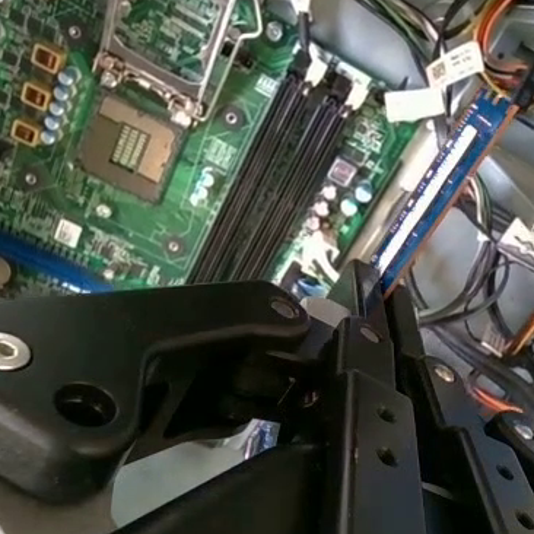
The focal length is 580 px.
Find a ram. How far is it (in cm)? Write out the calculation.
Pixel: (442, 188)
Opposite edges: (381, 274), (498, 97)
Size in the image = sqrt((498 - 381)**2 + (274 - 97)**2) = 212 px
Actual size ~ 5.3 cm
Depth = focal length * actual size / size in the image = 580 * 5.3 / 212 = 14.5 cm
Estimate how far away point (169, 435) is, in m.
0.097
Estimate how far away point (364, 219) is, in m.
0.309
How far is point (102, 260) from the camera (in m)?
0.309
